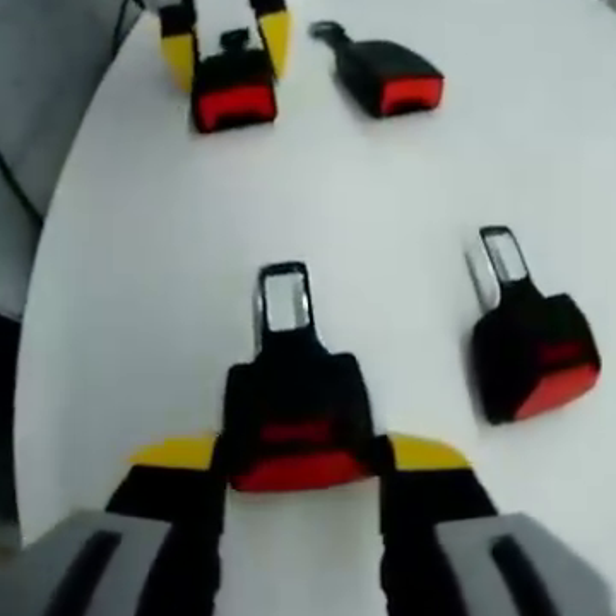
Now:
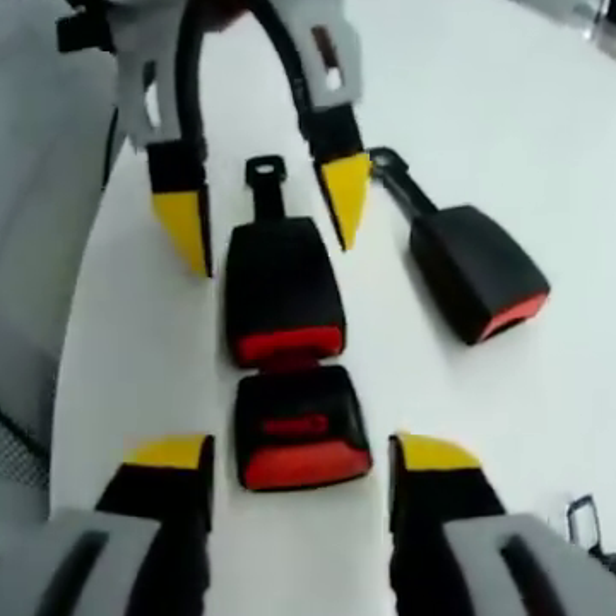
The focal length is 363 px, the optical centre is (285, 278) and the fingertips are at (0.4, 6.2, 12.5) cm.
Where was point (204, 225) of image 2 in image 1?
[195, 58]
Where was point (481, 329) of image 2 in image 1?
[380, 95]
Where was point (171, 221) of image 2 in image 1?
[173, 57]
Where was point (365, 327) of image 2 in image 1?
[298, 123]
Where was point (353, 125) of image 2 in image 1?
out of view
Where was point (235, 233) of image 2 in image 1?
[208, 58]
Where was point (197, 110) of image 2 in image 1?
out of view
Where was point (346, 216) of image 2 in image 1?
[275, 47]
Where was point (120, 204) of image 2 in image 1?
[130, 59]
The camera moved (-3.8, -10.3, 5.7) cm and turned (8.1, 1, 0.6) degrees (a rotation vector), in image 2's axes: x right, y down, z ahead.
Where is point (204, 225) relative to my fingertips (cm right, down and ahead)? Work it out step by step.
Same point in image 1: (195, 58)
Lens distortion: too large to triangulate
Estimated depth ≈ 15.6 cm
Right of the camera ≈ -3.6 cm
Down from the camera ≈ -2.4 cm
From the fingertips = (right, down, depth) - fingertips = (-3.6, -2.4, 15.6) - (0.4, 6.2, 12.5) = (-4.0, -8.6, 3.1) cm
Between the fingers? no
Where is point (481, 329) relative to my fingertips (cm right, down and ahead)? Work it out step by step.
Same point in image 1: (380, 95)
Lens distortion: too large to triangulate
Estimated depth ≈ 15.1 cm
Right of the camera ≈ 9.2 cm
Down from the camera ≈ 2.4 cm
From the fingertips = (right, down, depth) - fingertips = (9.2, 2.4, 15.1) - (0.4, 6.2, 12.5) = (8.8, -3.8, 2.6) cm
Between the fingers? no
